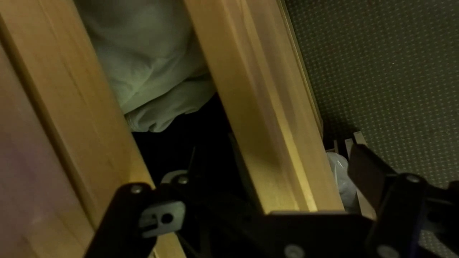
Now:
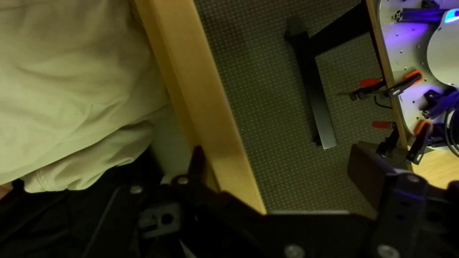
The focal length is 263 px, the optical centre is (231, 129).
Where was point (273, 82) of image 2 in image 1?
out of view
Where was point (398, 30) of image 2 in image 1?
out of view
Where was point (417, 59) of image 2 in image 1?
out of view
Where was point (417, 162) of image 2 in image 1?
out of view
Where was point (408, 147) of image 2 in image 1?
out of view
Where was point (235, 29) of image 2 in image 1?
out of view
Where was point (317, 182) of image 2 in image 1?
out of view
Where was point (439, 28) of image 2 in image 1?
out of view
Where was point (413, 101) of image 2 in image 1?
out of view
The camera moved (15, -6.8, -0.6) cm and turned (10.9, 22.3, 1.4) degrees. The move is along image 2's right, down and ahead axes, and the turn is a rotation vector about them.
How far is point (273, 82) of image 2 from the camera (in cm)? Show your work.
Match in image 1: out of view, so can't triangulate
Depth by eye ≈ 137.4 cm
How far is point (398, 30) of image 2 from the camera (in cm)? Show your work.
Match in image 1: out of view, so can't triangulate
Depth by eye ≈ 60.0 cm
